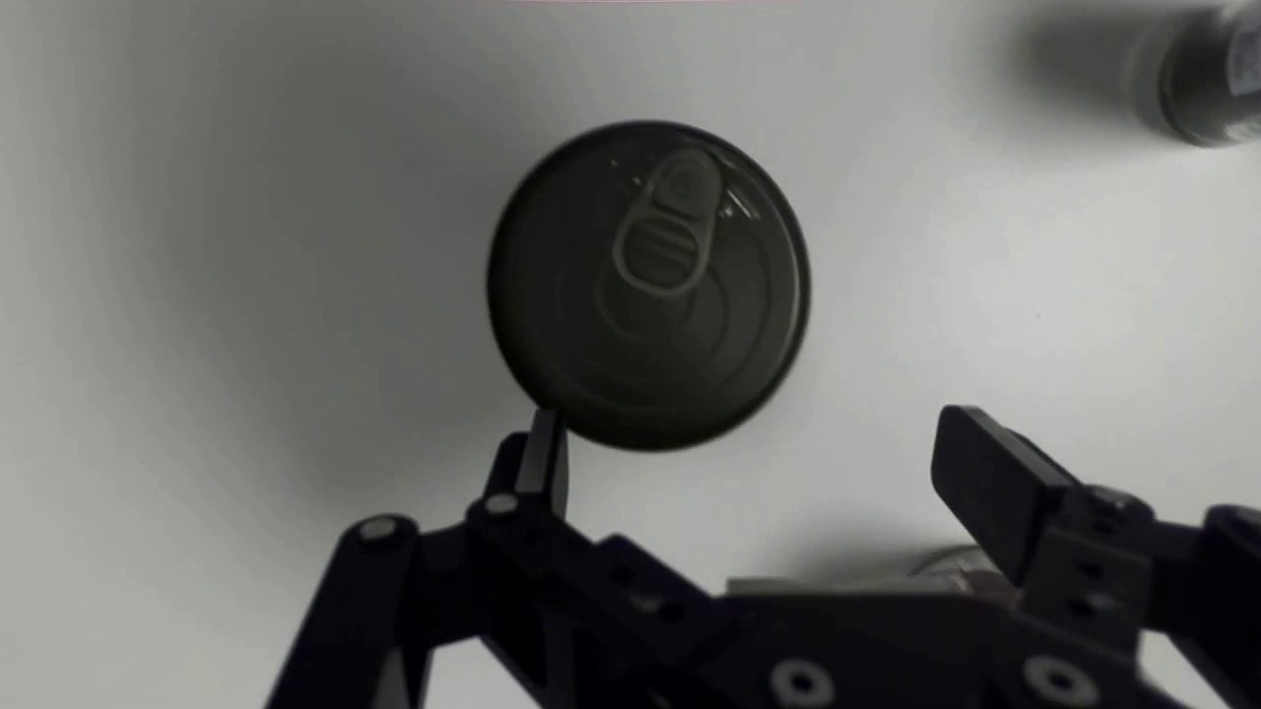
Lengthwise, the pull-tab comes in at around 0.032 meters.
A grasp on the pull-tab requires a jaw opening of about 0.019 meters.
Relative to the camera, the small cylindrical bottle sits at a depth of 0.200 meters.
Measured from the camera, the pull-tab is 0.152 meters away.
